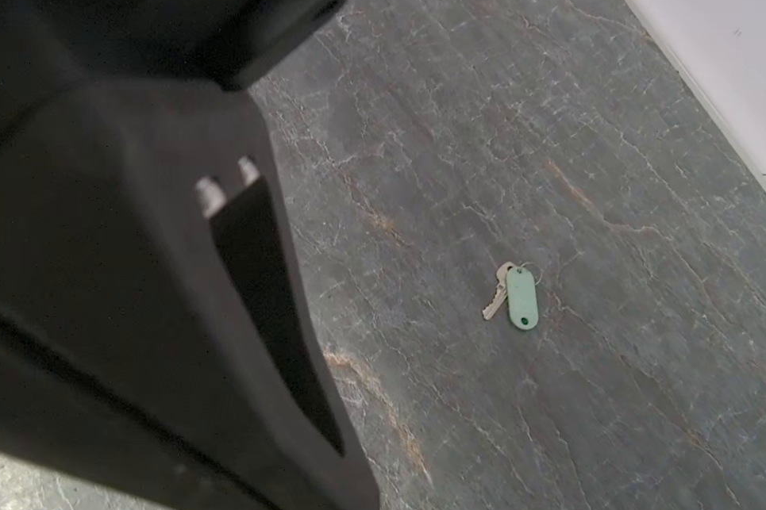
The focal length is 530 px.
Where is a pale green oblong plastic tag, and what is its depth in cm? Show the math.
Position in the image: (518, 280)
Opposite edges: (518, 266), (525, 330)
Span in pixels = √((525 - 518)² + (330 - 266)²) = 64 px
Actual span ≈ 4.8 cm
Distance = focal length × actual span / span in pixels = 530 × 4.8 / 64 = 39.8 cm
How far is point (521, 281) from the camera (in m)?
0.417
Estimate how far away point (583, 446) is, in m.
0.372
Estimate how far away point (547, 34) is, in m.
0.532
